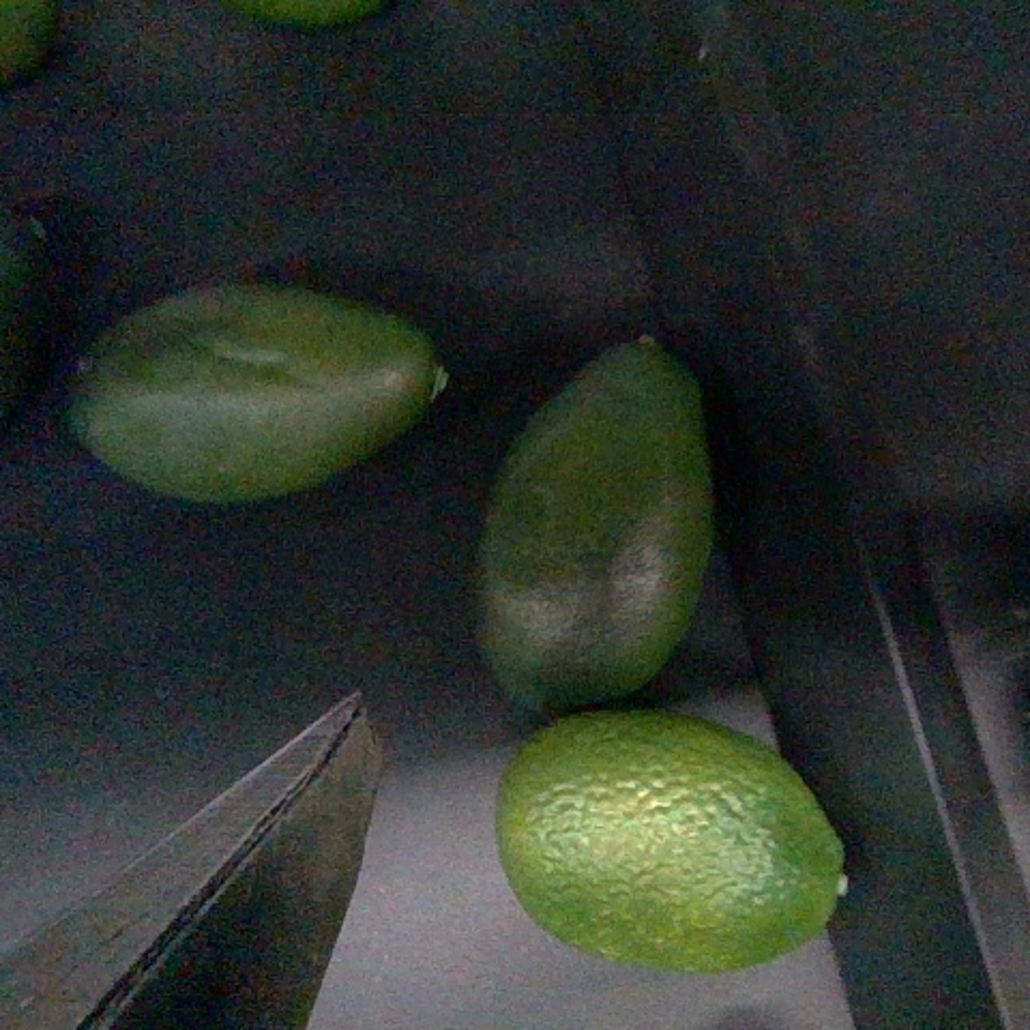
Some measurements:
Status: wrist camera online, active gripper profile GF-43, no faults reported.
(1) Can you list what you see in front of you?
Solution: I see a bright green bumpy fruit, two darker smooth green fruits, parts of a few more at the edges, and a pointed gripper finger.
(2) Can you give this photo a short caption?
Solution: Green fruits on a dark surface
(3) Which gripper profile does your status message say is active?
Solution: The active gripper profile is GF-43.
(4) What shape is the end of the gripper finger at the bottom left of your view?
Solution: It narrows to a point.
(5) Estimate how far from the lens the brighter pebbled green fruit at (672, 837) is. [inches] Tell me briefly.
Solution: 7.0 inches, roughly.
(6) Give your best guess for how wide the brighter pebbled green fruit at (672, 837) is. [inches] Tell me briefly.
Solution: It's about 2.1 inches across.
